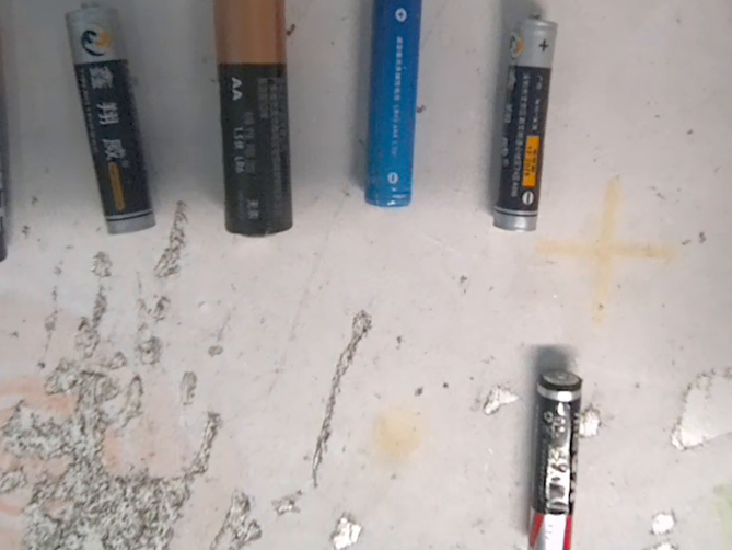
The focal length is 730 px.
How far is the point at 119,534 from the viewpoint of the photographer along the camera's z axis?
18.5 cm

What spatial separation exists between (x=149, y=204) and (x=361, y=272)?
0.155 ft

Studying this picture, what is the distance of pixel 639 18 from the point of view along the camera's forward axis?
0.502 feet

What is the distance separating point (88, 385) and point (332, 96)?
81 mm

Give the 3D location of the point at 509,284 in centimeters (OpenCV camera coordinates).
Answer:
(3.4, 0.2, 17.0)

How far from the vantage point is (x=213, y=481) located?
18.1 centimetres

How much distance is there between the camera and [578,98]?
15.8 centimetres

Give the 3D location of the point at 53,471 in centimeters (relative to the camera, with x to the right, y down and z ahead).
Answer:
(-7.0, 4.0, 18.0)

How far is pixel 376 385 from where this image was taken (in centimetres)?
17.6

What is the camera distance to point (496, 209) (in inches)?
6.25

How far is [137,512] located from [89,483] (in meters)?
0.013

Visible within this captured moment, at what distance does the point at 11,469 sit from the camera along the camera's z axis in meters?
0.180

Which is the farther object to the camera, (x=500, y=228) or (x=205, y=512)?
(x=205, y=512)

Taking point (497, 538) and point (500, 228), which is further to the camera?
point (497, 538)

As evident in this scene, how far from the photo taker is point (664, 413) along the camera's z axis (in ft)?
0.588

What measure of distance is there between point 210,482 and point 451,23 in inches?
4.43

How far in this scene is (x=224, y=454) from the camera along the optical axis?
0.589ft

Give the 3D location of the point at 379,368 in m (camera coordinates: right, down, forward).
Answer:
(0.004, 0.020, 0.175)

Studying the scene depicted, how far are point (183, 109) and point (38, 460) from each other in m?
0.082

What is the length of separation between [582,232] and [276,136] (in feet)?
0.238
